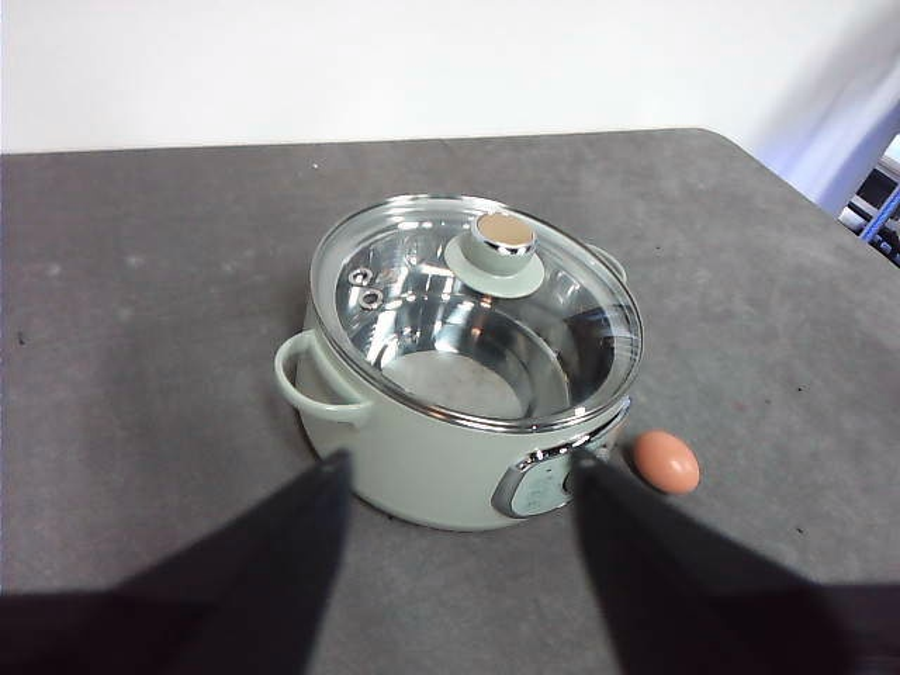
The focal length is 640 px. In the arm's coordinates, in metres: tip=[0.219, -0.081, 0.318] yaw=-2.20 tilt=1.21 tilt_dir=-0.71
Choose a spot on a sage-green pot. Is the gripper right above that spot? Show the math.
Sage-green pot: at (421, 471)
Going straight down, the gripper lands: below the image
Offset right in the image: about 0.021 m
Offset up in the image: about 0.159 m
Image right, in the arm's axes = (cos(yaw), sin(yaw)) = (cos(-2.20), sin(-2.20)) = (-0.589, -0.808)
Image up, in the arm's axes = (-sin(yaw), cos(yaw)) = (0.808, -0.589)
Move = offset right * image right + offset up * image up = 0.021 * (-0.589, -0.808) + 0.159 * (0.808, -0.589) = (0.116, -0.111) m
Goal = tip + move = (0.219, -0.081) + (0.116, -0.111) = (0.335, -0.192) m
Length of the move = sqrt(0.116^2 + (-0.111)^2) = 0.161 m
Lined up (within 0.02 m)? 0.161 >= 0.02, so no
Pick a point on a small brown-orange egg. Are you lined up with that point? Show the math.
Small brown-orange egg: at (667, 463)
Going straight down, the gripper lands: below the image
Offset right in the image: about 0.226 m
Offset up in the image: about 0.235 m
Image right, in the arm's axes = (cos(yaw), sin(yaw)) = (cos(-2.20), sin(-2.20)) = (-0.589, -0.808)
Image up, in the arm's axes = (-sin(yaw), cos(yaw)) = (0.808, -0.589)
Move = offset right * image right + offset up * image up = 0.226 * (-0.589, -0.808) + 0.235 * (0.808, -0.589) = (0.057, -0.321) m
Goal = tip + move = (0.219, -0.081) + (0.057, -0.321) = (0.276, -0.402) m
Length of the move = sqrt(0.057^2 + (-0.321)^2) = 0.326 m
Lined up (within 0.02 m)? 0.326 >= 0.02, so no
